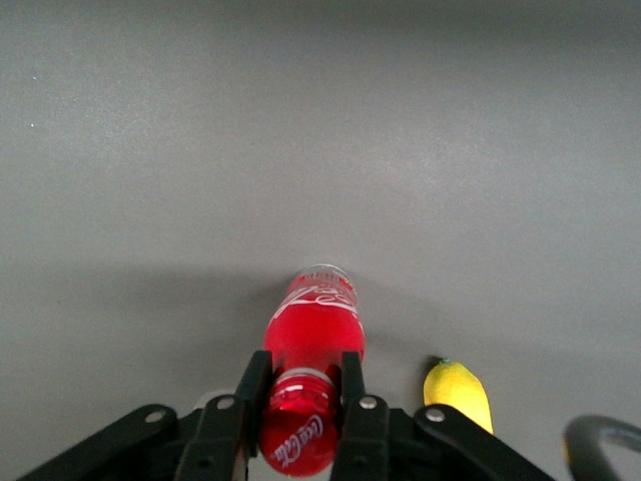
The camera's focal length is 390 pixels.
delta depth the surface at (x=497, y=329) vs the surface at (x=319, y=333) in cm? Digits only.
14.5

Depth to the surface at (x=568, y=316), please. (in cm) Digits only.
30.1

How far does the camera sit from the surface at (x=98, y=72) in cm? Digits only.
28.7

Is the camera closer to the surface at (x=83, y=96) than to the surface at (x=300, y=307)?
No.

How distant is the surface at (x=568, y=316) from the surface at (x=98, y=72) in cm? Digits only.
40.7

How far is the surface at (x=185, y=409) from me, looking through this camera in cm? Digits only.
31.2

Based on this photo, what's the distance between the surface at (x=300, y=307) and the surface at (x=83, y=96) in cm? Digits only.
24.8

